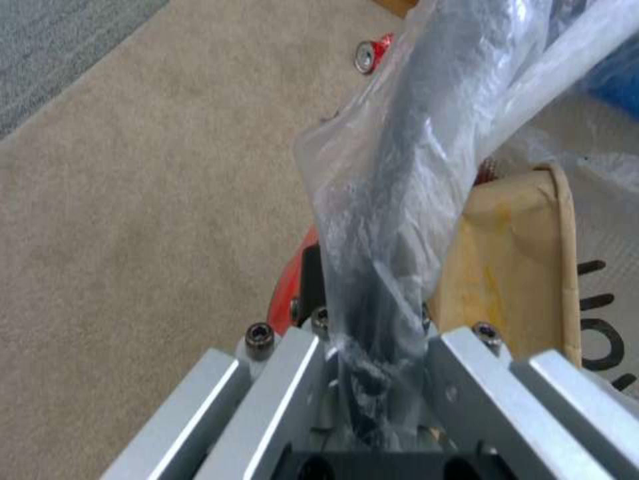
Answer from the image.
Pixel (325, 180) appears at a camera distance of 11.0cm.
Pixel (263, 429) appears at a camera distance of 6.4cm.
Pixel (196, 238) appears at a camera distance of 44.9cm.
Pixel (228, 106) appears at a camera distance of 58.8cm.
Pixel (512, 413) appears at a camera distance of 6.5cm.
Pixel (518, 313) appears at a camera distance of 14.9cm.
